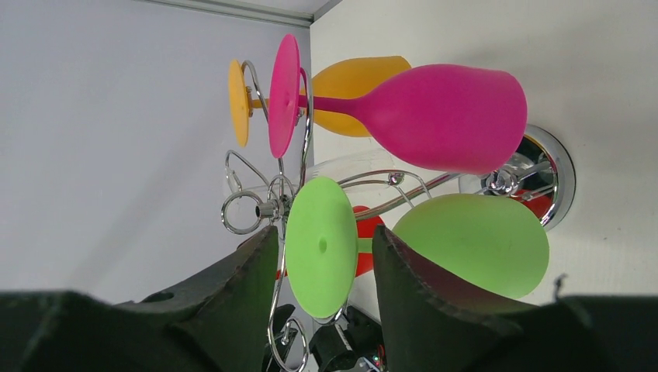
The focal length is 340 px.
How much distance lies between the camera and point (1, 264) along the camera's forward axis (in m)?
0.668

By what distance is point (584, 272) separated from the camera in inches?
14.60

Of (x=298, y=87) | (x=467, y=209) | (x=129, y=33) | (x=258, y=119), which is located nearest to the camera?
(x=298, y=87)

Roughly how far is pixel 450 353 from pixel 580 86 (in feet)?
1.383

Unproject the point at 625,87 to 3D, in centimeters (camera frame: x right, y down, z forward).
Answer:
(29.4, -10.0, 32.9)

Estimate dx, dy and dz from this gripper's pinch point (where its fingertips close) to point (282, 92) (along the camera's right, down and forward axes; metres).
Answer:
(-0.029, -0.081, 0.069)

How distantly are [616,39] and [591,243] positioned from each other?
0.213m

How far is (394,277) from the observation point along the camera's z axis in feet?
0.317

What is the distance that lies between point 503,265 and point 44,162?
0.851 metres

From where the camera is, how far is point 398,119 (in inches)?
8.79

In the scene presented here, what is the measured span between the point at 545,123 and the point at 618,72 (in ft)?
0.266

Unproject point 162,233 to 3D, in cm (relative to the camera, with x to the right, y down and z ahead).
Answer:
(-40.1, 10.7, 80.0)

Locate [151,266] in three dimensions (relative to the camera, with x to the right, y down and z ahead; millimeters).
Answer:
(-424, 185, 794)

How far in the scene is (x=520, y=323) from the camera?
4.0cm

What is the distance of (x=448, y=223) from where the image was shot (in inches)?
8.47

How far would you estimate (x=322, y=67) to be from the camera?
86.1cm

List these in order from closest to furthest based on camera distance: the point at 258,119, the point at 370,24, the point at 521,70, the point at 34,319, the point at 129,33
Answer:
the point at 34,319 → the point at 521,70 → the point at 370,24 → the point at 129,33 → the point at 258,119

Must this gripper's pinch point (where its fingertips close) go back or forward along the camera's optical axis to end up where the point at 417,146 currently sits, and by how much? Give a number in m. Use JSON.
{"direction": "forward", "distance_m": 0.080}

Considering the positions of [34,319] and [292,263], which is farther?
[292,263]

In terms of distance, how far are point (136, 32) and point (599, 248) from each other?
91.6 cm

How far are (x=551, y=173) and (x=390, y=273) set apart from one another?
14.47 inches

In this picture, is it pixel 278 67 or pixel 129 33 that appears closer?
pixel 278 67

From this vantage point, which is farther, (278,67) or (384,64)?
(384,64)

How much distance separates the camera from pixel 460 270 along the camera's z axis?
20.5cm

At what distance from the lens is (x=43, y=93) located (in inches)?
26.60

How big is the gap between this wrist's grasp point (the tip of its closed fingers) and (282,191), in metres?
0.137

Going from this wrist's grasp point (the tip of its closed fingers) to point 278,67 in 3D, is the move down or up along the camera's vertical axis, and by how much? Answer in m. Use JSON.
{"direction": "up", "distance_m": 0.099}
